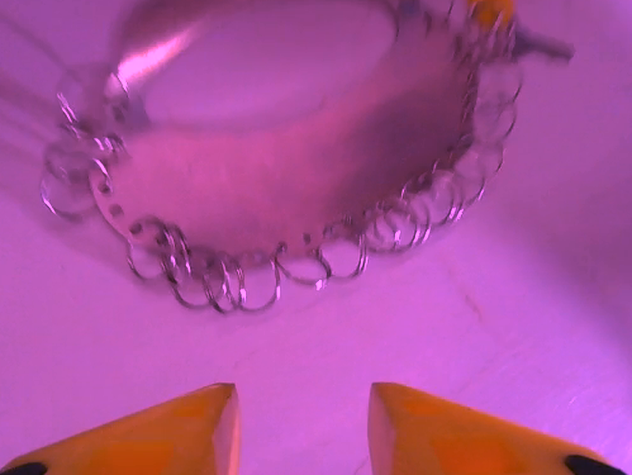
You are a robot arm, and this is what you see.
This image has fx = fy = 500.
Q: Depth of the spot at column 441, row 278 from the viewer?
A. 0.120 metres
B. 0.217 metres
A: B
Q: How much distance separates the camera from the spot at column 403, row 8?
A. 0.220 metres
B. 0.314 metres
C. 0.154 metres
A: A
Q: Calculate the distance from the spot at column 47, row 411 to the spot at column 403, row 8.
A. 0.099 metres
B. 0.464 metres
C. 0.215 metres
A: C
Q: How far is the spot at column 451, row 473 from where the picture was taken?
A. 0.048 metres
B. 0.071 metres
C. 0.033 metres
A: B
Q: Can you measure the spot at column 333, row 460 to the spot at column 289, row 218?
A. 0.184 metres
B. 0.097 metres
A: B
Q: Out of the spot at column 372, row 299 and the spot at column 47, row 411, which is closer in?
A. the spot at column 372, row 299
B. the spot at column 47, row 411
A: B
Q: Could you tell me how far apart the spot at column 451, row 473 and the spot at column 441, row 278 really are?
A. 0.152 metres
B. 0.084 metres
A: A
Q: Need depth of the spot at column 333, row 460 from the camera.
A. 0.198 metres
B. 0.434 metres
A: A
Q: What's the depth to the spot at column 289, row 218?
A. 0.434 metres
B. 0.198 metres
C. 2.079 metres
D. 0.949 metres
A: B
